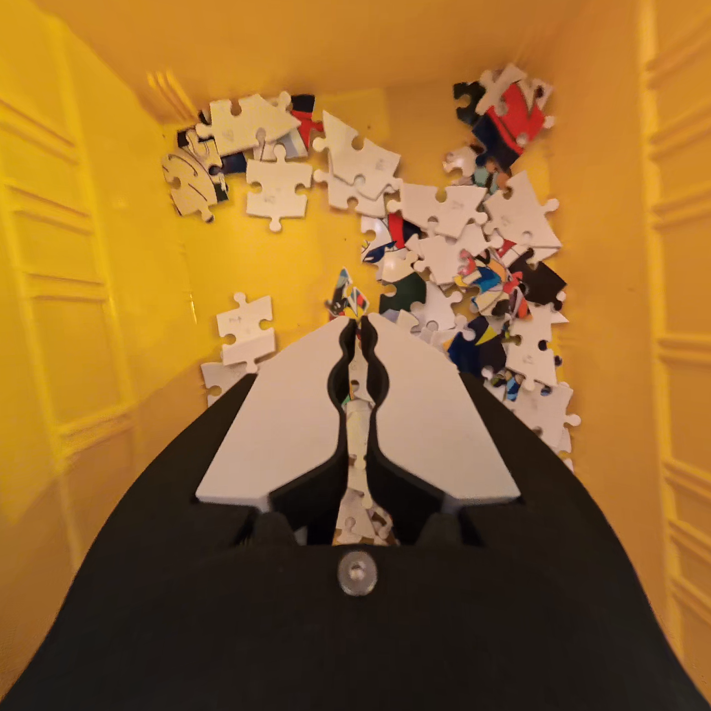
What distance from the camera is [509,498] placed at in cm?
6.4

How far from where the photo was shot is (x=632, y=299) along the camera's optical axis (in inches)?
4.94

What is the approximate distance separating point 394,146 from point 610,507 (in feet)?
0.65

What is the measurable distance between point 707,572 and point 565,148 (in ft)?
0.56

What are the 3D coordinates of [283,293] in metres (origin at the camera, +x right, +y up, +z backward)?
(-0.036, 0.032, -0.164)

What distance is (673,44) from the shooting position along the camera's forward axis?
9.6cm

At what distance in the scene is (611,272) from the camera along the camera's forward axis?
0.13 m

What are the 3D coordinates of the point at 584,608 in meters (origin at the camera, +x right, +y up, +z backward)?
(0.034, -0.037, -0.049)

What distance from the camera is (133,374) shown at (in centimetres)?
12.4

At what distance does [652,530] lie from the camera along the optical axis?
13.1cm

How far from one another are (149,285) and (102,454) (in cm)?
6.6

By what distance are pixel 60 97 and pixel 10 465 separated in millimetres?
114

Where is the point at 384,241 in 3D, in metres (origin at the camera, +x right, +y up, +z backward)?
(0.014, 0.056, -0.157)

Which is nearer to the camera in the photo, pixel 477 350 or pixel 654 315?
pixel 654 315

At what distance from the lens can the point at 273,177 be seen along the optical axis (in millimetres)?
155

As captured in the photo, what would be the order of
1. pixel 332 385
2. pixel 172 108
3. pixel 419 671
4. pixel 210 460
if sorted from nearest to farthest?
pixel 419 671 < pixel 210 460 < pixel 332 385 < pixel 172 108

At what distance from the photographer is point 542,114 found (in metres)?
0.14

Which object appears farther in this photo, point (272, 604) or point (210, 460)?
point (210, 460)

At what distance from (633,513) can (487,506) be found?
127mm

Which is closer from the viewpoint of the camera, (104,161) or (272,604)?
(272,604)

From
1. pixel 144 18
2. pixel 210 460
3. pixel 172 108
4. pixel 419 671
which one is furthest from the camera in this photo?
pixel 172 108

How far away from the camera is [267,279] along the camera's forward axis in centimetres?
16.3

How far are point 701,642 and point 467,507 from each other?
0.14 metres
